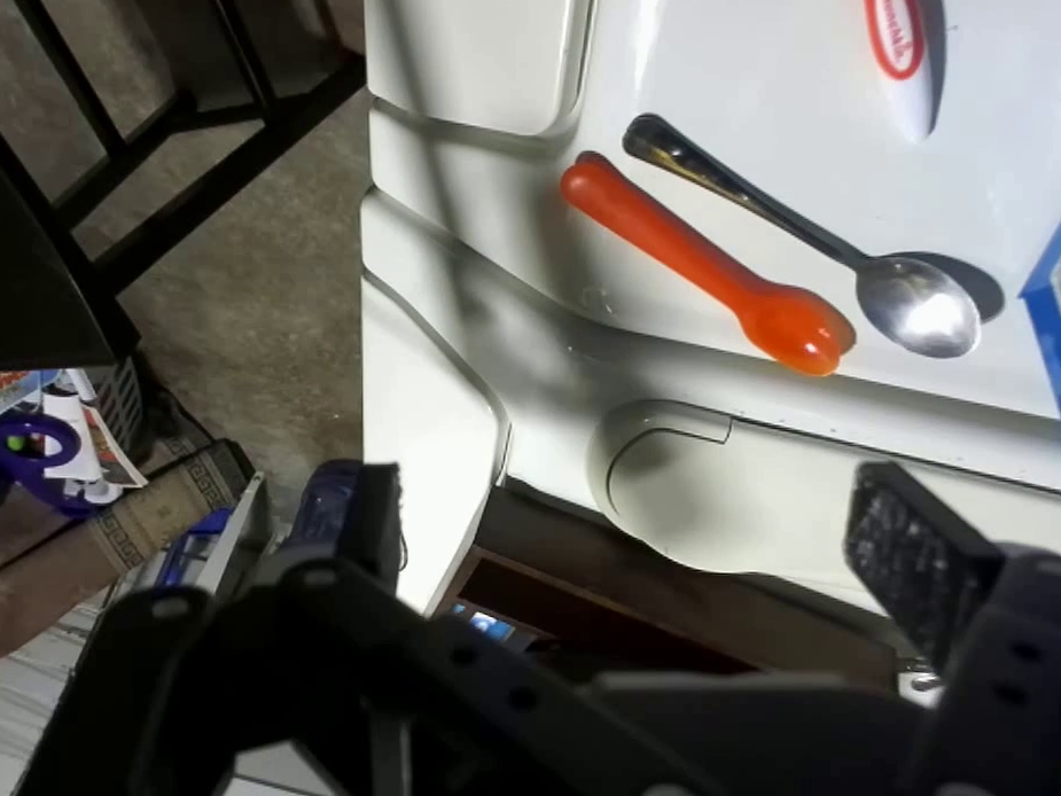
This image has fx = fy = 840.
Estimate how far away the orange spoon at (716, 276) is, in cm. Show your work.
Physical size ≈ 15.8 cm
Edge pixels: (562, 176), (840, 356)
Size in the image = √((840 - 562)² + (356 - 176)²) = 331 px
Depth = focal length × physical size / size in the image = 840 × 15.8 / 331 = 40.1 cm
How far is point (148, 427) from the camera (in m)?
2.22
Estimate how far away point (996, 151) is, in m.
0.33
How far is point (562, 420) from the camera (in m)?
0.50
